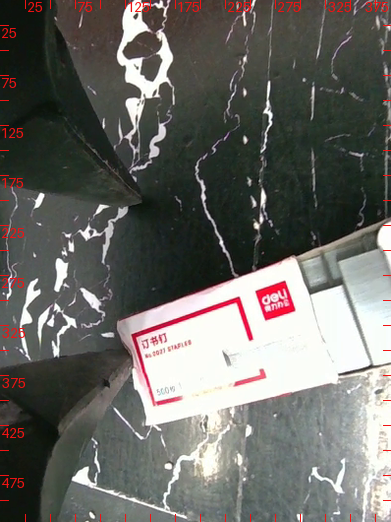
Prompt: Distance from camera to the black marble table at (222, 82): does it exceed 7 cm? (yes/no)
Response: Yes

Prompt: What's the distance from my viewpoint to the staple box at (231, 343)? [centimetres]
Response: Roughly 12.2 cm from the viewpoint.

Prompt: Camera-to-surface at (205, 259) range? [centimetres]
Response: It's about 14.1 cm away.

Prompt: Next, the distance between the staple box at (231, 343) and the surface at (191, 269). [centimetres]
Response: approx 3.3 cm

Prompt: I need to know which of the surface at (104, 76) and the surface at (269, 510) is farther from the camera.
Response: I'd go with the surface at (104, 76).

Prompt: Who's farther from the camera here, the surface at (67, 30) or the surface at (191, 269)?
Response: That's the surface at (67, 30).

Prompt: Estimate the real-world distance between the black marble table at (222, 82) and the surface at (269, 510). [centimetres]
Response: I'd say 15.1 cm.

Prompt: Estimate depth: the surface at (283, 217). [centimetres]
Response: About 13.2 cm from the camera.

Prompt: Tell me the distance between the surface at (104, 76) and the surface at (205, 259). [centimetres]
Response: Somewhere around 9.1 cm.

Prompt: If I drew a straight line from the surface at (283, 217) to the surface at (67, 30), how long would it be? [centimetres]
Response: They're about 13.1 cm apart.

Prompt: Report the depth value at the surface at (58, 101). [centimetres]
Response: It's about 7.1 cm away.

